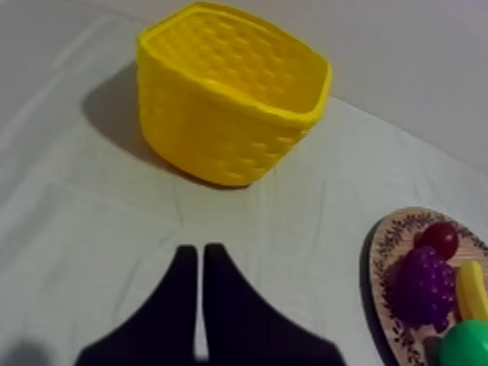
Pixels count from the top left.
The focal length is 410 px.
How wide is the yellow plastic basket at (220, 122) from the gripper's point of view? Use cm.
It's about 16.9 cm across.
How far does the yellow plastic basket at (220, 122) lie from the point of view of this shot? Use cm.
About 35.6 cm from the camera.
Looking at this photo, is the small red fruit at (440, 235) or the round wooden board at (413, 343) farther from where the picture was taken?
The small red fruit.
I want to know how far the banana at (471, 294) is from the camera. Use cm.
Maybe 38.1 cm.
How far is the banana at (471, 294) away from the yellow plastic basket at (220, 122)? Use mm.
Close to 355 mm.
